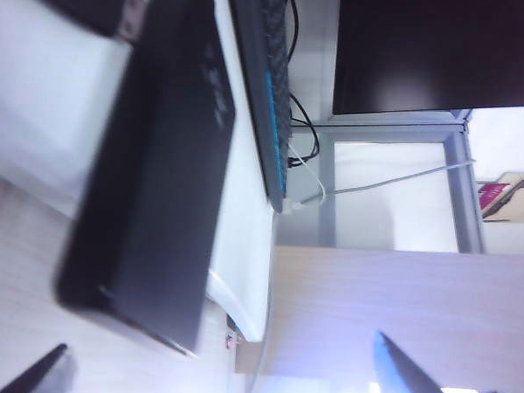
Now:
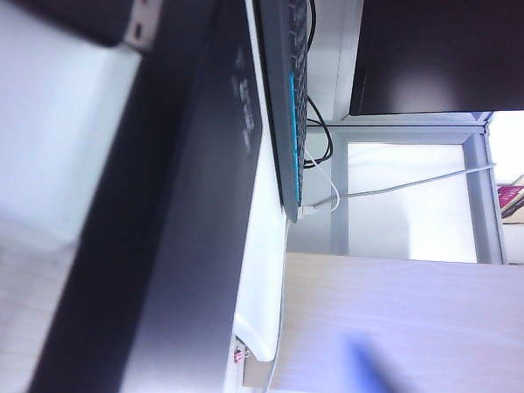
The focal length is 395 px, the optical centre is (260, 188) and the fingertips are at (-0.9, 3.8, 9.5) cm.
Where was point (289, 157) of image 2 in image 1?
[271, 149]
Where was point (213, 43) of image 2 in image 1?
[186, 35]
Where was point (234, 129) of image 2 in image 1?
[206, 109]
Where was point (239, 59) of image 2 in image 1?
[209, 51]
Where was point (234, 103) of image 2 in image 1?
[205, 87]
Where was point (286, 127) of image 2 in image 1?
[266, 119]
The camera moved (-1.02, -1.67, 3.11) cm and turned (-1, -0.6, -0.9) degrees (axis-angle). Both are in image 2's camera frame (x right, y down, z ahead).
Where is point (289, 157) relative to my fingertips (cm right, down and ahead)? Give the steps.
Same point in image 1: (271, 149)
Lens distortion: small
Without the rotation = (271, 149) rotated by (1, 0.6, 0.9) degrees = (276, 142)
Disparity in y = 142 - 157 = -15 px
Pixels from centre = 142 - 188 = -46 px
Depth = (focal length × move down - pixels from centre × move ahead) / disparity = (395 × (-1.67) - (-46) × 3.11) / (-15) = (-659.65 - (-143.06)) / (-15) = -516.59 / (-15) = 34.4 cm
Right of the camera = (x - centre x) × depth / focal length = (289 - 260) × 34.4 / 395 = 2.5 cm
Down from the camera = (y - centre y) × depth / focal length = (157 - 188) × 34.4 / 395 = -2.7 cm
From the fingertips = (right, down, depth) - fingertips = (2.5, -2.7, 34.4) - (-0.9, 3.8, 9.5) = (3.4, -6.5, 24.9) cm
Would closing now pinch that exact spot? no
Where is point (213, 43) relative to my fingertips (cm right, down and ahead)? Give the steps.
Same point in image 1: (186, 35)
Lens distortion: small
Without the rotation = (186, 35) rotated by (1, 0.6, 0.9) degrees = (192, 26)
Disparity in x = 192 - 213 = -21 px
Pixels from centre = 192 - 260 = -68 px
Depth = (focal length × move right - pixels from centre × move ahead) / disparity = (395 × (-1.02) - (-68) × 3.11) / (-21) = (-402.9 - (-211.48)) / (-21) = -191.42 / (-21) = 9.1 cm
Right of the camera = (x - centre x) × depth / focal length = (213 - 260) × 9.1 / 395 = -1.1 cm
Down from the camera = (y - centre y) × depth / focal length = (43 - 188) × 9.1 / 395 = -3.3 cm
From the fingertips = (right, down, depth) - fingertips = (-1.1, -3.3, 9.1) - (-0.9, 3.8, 9.5) = (-0.2, -7.1, -0.4) cm
Would closing now pinch that exact spot? no
